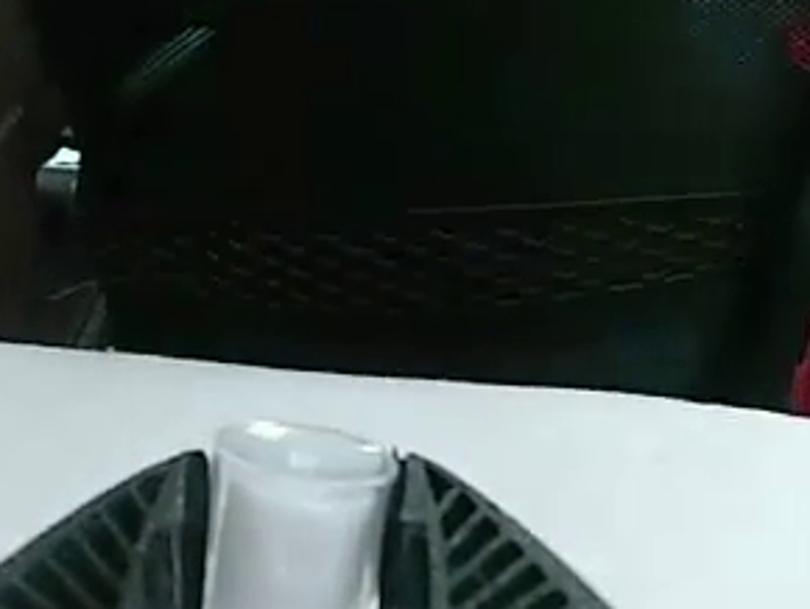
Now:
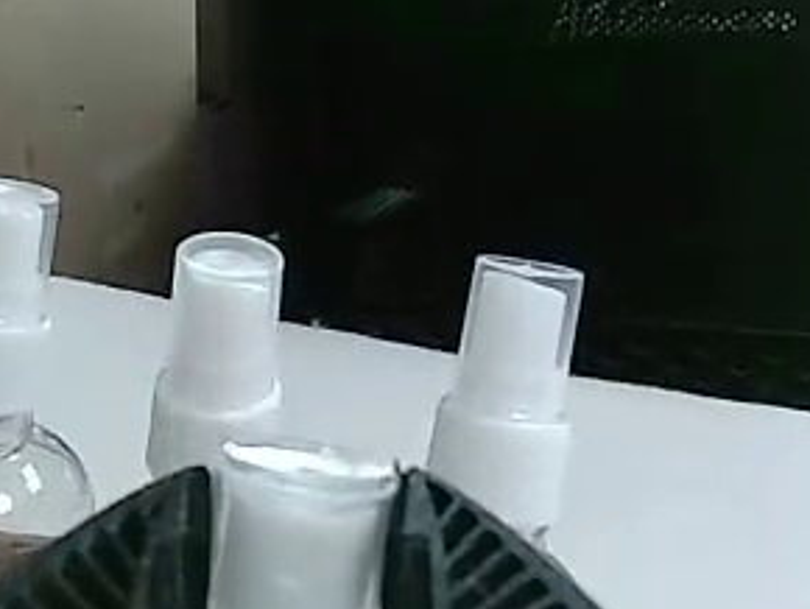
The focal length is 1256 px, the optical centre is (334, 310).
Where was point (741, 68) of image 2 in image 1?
out of view
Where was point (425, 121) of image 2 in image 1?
[205, 43]
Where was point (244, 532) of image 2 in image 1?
moved
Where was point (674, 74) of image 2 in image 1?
out of view
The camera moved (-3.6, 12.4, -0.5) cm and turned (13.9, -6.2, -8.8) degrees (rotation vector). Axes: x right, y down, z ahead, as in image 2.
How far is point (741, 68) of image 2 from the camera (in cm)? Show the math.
Same point in image 1: out of view, so can't triangulate
Estimated depth ≈ 62.0 cm
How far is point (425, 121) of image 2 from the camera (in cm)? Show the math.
Same point in image 1: (205, 43)
Lens distortion: small
With the camera's turn undone = (205, 43) rotated by (-13.9, 6.2, 8.8) degrees = (361, 345)
Disparity in y = 345 − 121 = 224 px
Pixels from centre = 345 − 310 = 35 px
Depth = (focal length × move down − pixels from centre × move ahead) / disparity = (1256 × 12.4 − 35 × (-0.5)) / 224 = (15574.4 − (-17.5)) / 224 = 15591.9 / 224 = 69.6 cm
